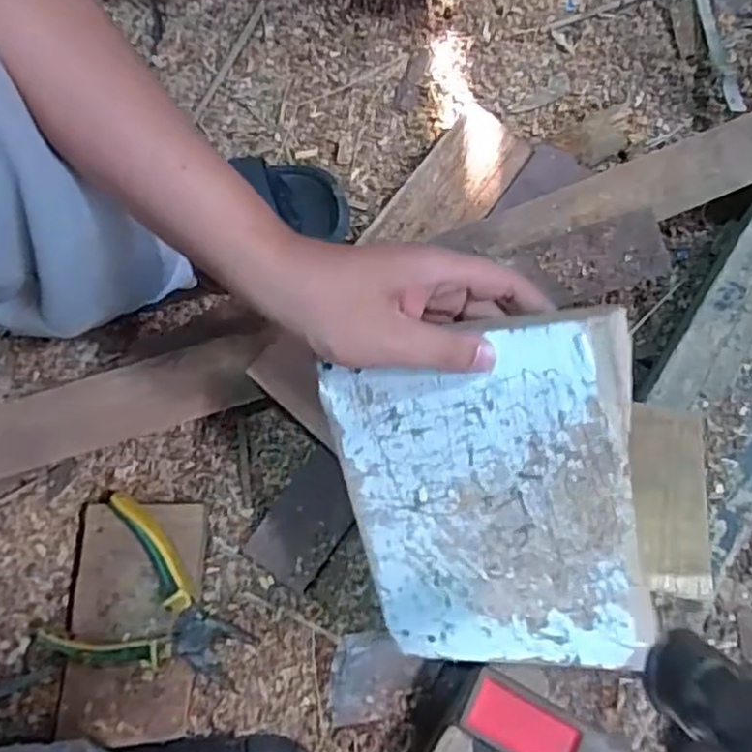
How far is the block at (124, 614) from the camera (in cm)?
53.9
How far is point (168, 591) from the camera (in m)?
0.522
